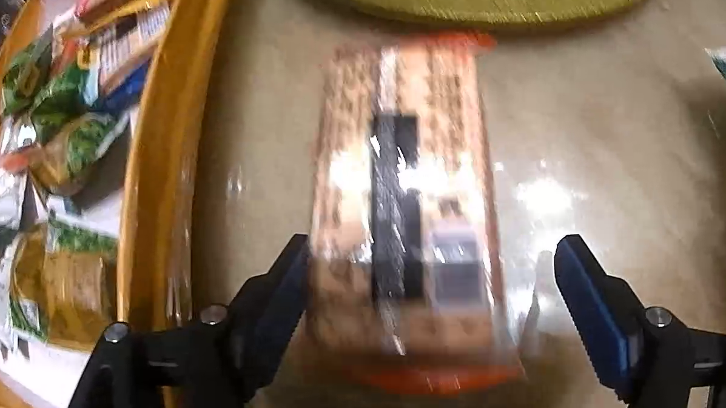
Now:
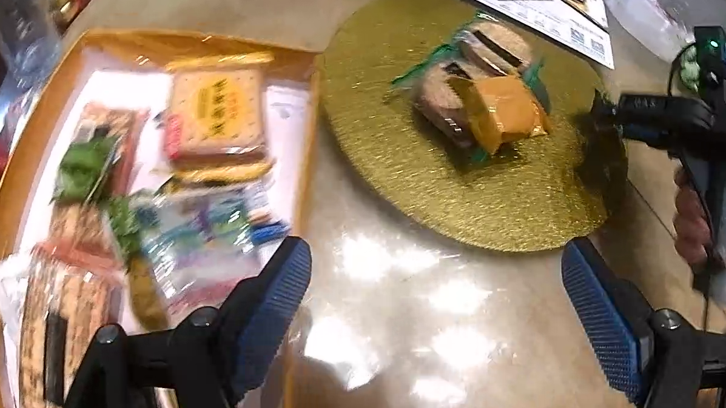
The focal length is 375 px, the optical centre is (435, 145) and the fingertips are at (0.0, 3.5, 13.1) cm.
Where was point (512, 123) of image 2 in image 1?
out of view
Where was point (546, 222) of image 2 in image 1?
out of view
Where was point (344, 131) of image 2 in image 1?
out of view
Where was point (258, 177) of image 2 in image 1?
[161, 0]
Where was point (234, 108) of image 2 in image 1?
out of view
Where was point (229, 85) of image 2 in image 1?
out of view
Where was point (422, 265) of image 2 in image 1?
[399, 68]
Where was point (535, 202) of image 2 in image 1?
out of view
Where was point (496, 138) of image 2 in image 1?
out of view
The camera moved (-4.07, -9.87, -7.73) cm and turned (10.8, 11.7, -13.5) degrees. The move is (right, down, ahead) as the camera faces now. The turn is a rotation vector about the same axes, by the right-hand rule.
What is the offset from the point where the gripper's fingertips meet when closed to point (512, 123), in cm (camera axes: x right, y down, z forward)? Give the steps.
Same point in image 1: out of view, so can't triangulate
Depth by eye ≈ 26.9 cm
Right of the camera = (x - centre x) * depth / focal length = (512 - 435) * 26.9 / 375 = 5.5 cm
Down from the camera = (y - centre y) * depth / focal length = (123 - 145) * 26.9 / 375 = -1.6 cm
From the fingertips = (right, down, depth) - fingertips = (5.5, -1.6, 26.9) - (0.0, 3.5, 13.1) = (5.5, -5.1, 13.8) cm
Between the fingers? no
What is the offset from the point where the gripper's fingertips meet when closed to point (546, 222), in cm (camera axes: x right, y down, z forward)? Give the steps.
Same point in image 1: out of view, so can't triangulate
Depth by eye ≈ 29.0 cm
Right of the camera ≈ 9.0 cm
Down from the camera ≈ 6.2 cm
From the fingertips = (right, down, depth) - fingertips = (9.0, 6.2, 29.0) - (0.0, 3.5, 13.1) = (9.0, 2.7, 15.9) cm
Between the fingers? no
